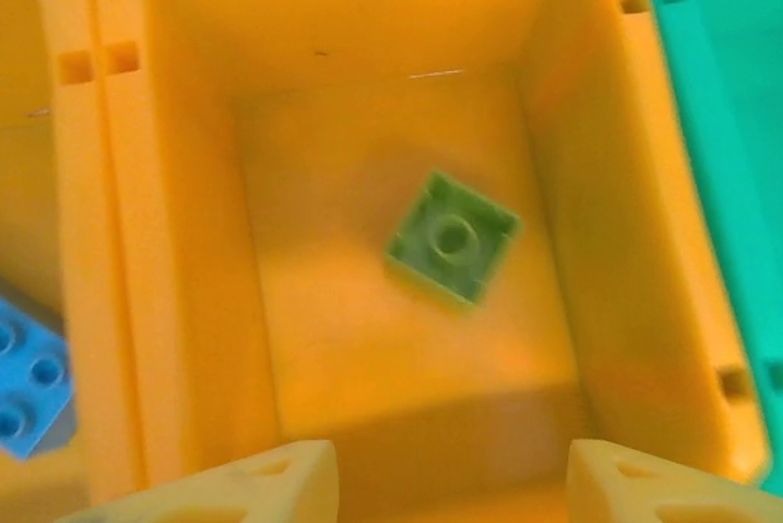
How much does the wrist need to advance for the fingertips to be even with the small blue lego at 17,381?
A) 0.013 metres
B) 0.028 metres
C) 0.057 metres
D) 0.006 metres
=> C) 0.057 metres
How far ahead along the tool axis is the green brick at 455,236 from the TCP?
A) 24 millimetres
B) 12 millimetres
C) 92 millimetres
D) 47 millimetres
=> C) 92 millimetres
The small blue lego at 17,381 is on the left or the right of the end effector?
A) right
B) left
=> B) left
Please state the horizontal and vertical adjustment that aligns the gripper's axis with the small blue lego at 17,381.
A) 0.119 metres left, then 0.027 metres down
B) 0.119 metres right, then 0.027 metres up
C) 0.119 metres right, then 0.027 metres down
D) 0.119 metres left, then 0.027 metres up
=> A) 0.119 metres left, then 0.027 metres down
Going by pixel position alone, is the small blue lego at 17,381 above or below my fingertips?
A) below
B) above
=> B) above
